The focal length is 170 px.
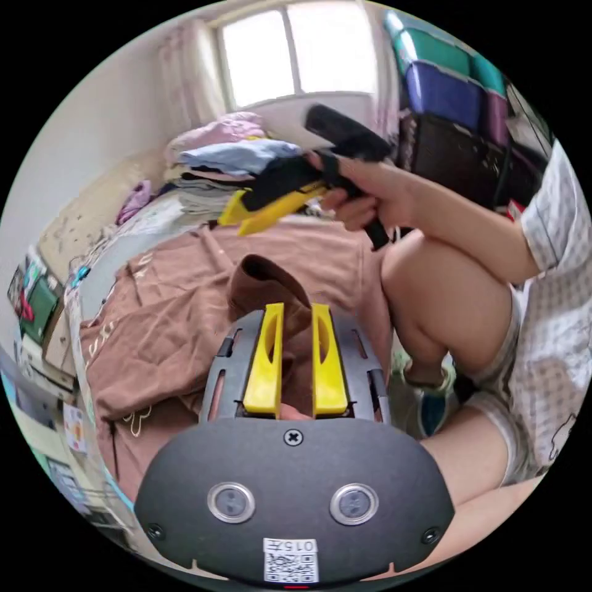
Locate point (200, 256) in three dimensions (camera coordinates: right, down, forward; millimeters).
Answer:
(-204, -92, 319)

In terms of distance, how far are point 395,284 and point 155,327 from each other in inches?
14.82

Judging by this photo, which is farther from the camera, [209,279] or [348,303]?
[209,279]

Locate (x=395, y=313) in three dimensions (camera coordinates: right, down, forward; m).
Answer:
(0.150, 0.019, 0.244)

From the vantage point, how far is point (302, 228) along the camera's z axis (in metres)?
0.348

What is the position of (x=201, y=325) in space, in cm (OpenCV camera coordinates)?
(-12.8, 3.2, 20.4)

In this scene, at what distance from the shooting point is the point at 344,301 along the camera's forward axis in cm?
21.0

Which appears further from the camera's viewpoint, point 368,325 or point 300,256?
point 300,256

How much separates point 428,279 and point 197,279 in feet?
1.184

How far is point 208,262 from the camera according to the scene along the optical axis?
0.985ft

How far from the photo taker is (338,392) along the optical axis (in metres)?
0.064

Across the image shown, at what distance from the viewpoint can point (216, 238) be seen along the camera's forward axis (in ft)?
1.184

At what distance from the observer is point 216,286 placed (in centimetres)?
24.6

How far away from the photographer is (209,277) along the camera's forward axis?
27.1 cm

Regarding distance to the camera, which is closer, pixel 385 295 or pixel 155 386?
pixel 155 386

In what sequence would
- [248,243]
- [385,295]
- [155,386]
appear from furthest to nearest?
[248,243], [385,295], [155,386]

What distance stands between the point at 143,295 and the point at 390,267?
0.472 meters

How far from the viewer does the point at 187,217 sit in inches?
20.77

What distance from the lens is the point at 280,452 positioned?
0.040 metres

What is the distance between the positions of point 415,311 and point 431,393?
430mm

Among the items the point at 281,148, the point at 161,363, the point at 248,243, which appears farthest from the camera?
the point at 281,148

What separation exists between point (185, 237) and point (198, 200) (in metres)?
0.243

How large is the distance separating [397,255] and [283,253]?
0.185 meters
